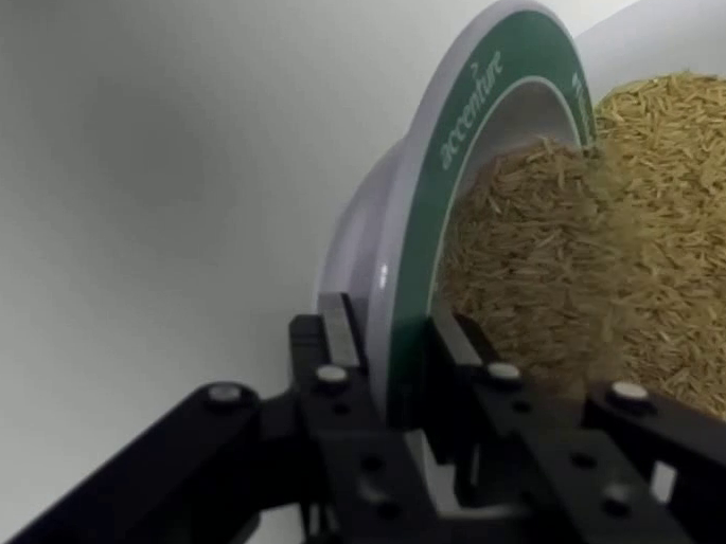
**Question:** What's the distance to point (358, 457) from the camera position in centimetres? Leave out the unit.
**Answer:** 10.1

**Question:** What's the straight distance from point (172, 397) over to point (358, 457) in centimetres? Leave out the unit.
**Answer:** 34.8

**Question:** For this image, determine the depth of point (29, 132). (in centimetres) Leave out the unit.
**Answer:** 43.1

